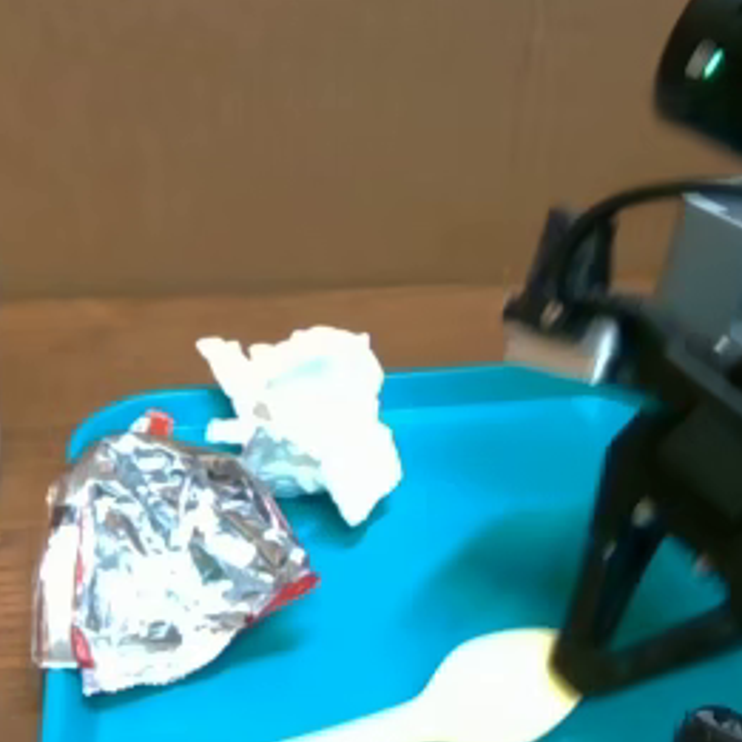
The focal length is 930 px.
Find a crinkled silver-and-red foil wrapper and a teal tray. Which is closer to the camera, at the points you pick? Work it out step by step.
Crinkled silver-and-red foil wrapper: at (177, 555), depth ≈ 32.1 cm
Teal tray: at (453, 567), depth ≈ 36.8 cm
Depths: 32.1 < 36.8
Closer: crinkled silver-and-red foil wrapper
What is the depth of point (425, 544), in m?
0.381
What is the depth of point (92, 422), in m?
0.445
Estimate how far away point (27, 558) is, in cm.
38.3
